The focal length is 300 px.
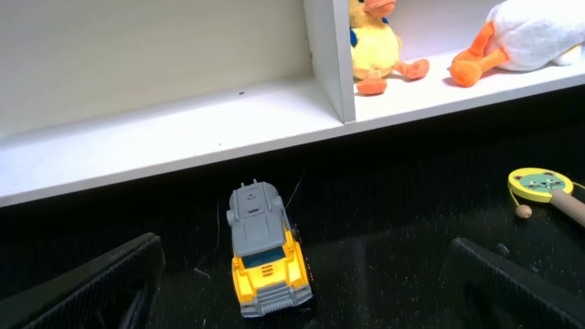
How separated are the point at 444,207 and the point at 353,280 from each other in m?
0.134

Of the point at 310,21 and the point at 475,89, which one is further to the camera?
the point at 310,21

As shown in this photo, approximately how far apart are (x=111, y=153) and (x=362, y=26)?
319mm

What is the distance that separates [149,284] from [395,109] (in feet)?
0.863

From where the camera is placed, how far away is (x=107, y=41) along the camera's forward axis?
1.339 feet

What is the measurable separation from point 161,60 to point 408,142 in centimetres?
37.9

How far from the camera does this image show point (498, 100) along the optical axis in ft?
0.925

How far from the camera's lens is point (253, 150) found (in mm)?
297

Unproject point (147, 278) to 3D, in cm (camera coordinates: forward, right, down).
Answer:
(9.6, -4.5, 3.7)

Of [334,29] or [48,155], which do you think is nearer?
[334,29]

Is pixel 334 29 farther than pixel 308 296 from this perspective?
Yes

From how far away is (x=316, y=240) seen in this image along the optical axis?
0.308m

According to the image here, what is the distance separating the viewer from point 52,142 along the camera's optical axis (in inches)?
15.97

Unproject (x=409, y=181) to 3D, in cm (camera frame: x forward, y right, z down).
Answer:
(36.0, 15.1, 2.0)

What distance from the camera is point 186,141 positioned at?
327 mm

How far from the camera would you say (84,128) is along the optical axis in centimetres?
42.9

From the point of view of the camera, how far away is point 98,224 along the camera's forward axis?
1.306 ft
